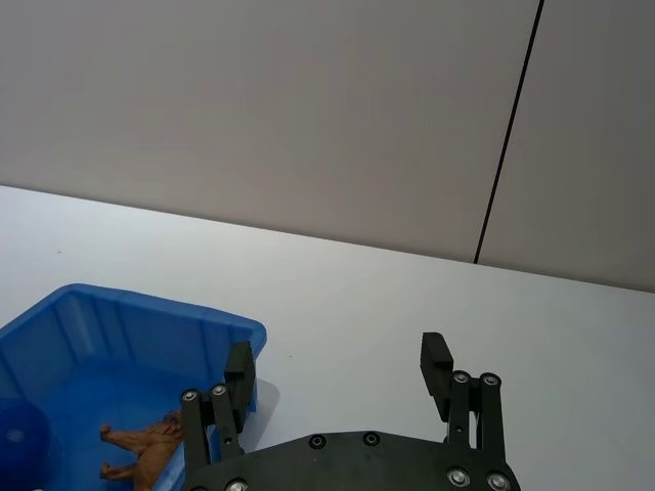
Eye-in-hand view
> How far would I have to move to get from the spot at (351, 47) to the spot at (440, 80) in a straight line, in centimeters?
About 10.0 centimeters, straight-line.
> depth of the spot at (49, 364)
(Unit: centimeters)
Somewhere near 30.7 centimeters.
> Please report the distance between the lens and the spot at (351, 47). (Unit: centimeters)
The depth is 42.7 centimeters.
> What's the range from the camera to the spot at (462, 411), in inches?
About 5.4 inches.
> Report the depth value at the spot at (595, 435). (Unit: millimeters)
304 millimeters.
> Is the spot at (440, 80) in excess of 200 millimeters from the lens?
yes
